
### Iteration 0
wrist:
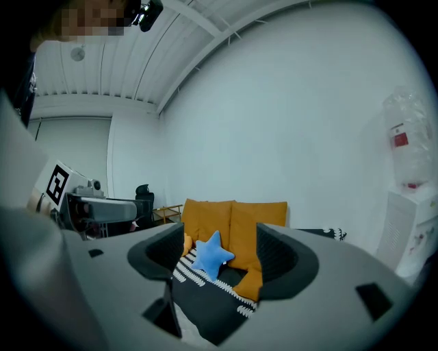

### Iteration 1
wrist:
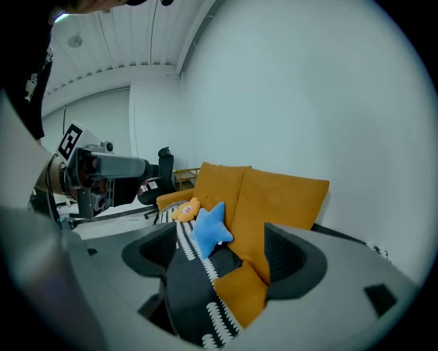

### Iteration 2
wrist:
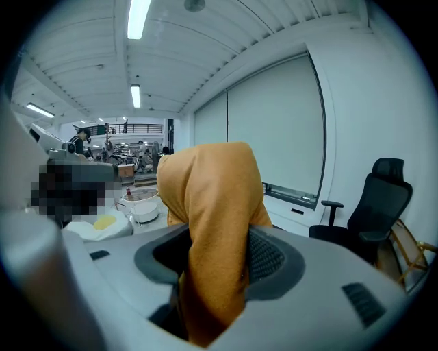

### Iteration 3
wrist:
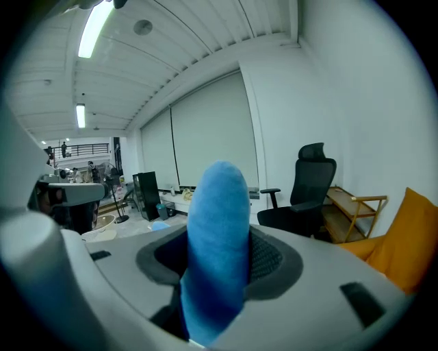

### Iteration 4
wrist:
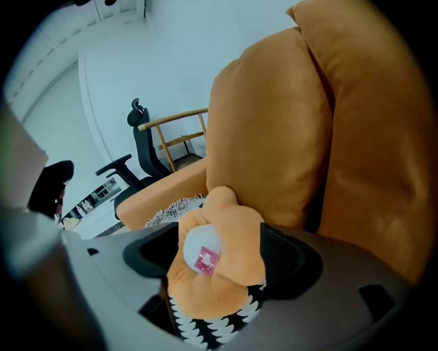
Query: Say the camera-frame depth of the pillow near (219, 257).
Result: roughly 165 millimetres
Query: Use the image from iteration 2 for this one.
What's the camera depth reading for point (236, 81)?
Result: roughly 1681 millimetres
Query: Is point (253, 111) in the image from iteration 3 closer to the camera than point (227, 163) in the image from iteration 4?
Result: no
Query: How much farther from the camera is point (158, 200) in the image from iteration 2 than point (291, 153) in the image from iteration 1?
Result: 1731 millimetres
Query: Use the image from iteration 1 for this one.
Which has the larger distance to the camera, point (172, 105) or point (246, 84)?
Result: point (172, 105)
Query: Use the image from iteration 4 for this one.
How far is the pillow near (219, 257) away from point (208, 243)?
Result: roughly 39 millimetres
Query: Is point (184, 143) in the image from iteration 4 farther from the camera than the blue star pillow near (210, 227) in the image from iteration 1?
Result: yes
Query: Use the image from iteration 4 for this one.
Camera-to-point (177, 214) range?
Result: roughly 395 millimetres
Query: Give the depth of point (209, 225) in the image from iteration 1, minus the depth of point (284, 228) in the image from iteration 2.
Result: -571 millimetres
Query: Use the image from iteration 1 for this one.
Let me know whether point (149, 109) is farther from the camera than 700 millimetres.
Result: yes
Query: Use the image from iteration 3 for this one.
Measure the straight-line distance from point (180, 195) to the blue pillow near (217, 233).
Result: roughly 2426 millimetres
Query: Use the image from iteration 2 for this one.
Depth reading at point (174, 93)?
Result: roughly 2456 millimetres
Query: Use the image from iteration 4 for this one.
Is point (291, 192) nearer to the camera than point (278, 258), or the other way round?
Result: point (278, 258)
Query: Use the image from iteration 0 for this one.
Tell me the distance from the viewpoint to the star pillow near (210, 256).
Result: roughly 594 millimetres
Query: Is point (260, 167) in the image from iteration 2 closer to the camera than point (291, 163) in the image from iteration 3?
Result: no
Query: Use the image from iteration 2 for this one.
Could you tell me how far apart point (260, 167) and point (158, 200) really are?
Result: roughly 2230 millimetres
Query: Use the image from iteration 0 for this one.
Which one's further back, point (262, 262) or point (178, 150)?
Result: point (178, 150)
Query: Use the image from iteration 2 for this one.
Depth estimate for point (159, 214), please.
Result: roughly 1588 millimetres
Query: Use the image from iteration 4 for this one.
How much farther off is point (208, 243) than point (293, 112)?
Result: roughly 81 millimetres
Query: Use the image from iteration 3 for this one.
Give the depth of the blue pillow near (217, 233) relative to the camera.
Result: roughly 77 millimetres
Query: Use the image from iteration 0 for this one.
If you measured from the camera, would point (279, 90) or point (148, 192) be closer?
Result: point (279, 90)
